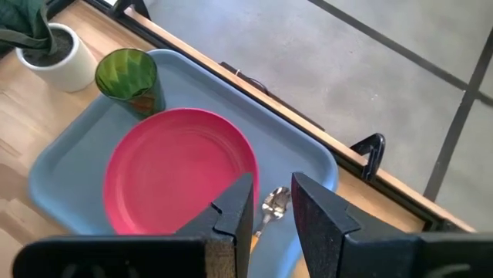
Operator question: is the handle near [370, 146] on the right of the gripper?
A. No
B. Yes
B
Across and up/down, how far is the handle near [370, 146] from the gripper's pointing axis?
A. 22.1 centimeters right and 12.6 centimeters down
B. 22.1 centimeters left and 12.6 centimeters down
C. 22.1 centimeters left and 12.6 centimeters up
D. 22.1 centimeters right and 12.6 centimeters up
A
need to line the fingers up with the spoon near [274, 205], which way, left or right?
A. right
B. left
A
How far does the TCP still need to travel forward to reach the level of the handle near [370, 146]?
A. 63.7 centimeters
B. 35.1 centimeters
B
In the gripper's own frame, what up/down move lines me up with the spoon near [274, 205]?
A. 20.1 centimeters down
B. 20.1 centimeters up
A
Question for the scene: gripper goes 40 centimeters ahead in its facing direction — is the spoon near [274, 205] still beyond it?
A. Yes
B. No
B
